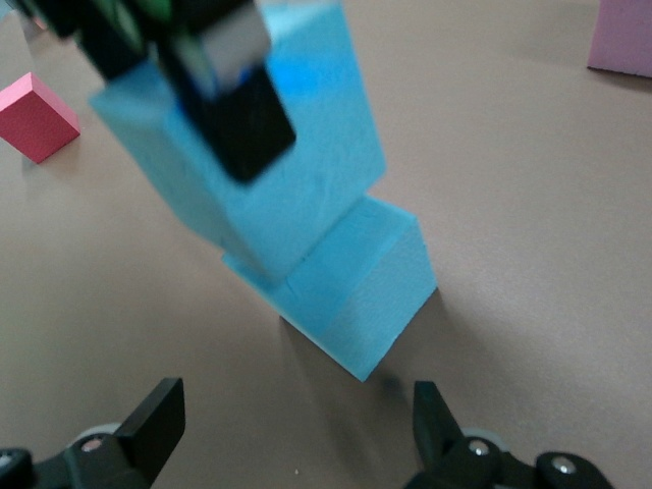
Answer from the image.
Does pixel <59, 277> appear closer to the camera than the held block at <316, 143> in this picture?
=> No
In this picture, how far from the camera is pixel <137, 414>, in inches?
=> 4.8in.
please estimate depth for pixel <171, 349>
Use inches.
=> It's 9.1in away.
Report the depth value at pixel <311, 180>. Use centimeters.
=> 12.0cm, roughly.
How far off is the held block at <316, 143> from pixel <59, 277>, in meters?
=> My estimate is 0.292m.
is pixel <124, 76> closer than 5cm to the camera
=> No
